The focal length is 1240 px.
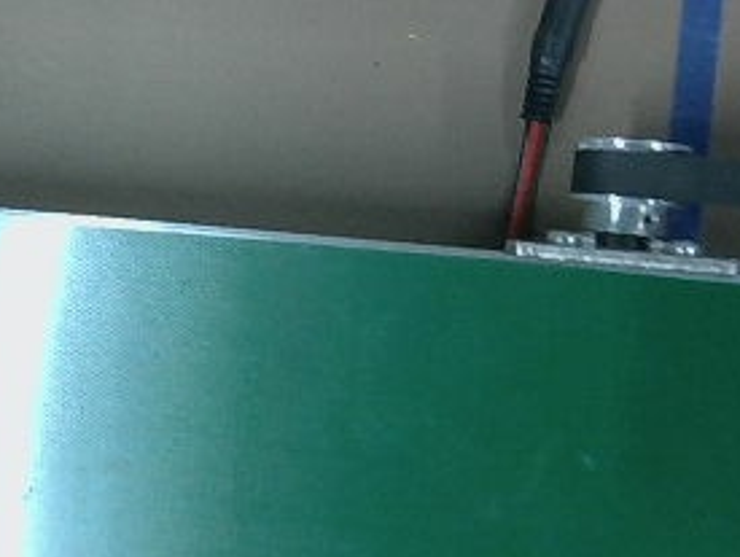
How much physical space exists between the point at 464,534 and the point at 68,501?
0.090m

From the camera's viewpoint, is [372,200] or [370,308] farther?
[372,200]

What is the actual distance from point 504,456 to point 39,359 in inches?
4.21

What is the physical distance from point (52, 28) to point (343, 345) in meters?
0.139

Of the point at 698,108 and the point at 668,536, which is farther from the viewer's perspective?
the point at 698,108

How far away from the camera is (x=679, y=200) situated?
0.275 metres

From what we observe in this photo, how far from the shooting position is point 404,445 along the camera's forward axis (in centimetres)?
27.0

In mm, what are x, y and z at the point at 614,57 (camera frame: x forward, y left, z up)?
(322, -62, 56)

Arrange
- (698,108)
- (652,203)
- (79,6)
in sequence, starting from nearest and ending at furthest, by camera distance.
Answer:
(652,203) < (698,108) < (79,6)

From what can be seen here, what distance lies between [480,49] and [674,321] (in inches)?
4.05

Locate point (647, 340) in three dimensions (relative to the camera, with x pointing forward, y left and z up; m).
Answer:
(0.259, -0.057, -0.013)

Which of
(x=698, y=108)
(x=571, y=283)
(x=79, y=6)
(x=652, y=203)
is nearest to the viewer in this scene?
(x=571, y=283)

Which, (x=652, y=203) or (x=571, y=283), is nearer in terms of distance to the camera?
(x=571, y=283)

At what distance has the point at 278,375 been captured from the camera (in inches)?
10.75

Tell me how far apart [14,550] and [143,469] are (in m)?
0.037

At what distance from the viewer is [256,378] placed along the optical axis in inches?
10.78

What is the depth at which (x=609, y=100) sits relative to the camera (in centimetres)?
32.2

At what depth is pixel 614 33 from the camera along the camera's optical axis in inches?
12.65

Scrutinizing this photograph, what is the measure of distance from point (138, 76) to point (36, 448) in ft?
0.366

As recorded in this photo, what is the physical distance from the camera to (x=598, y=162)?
28.2 cm

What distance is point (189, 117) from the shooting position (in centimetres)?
33.9

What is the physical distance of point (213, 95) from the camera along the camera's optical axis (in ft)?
1.108

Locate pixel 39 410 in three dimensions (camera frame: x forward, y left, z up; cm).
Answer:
(28.2, 7.6, -3.0)
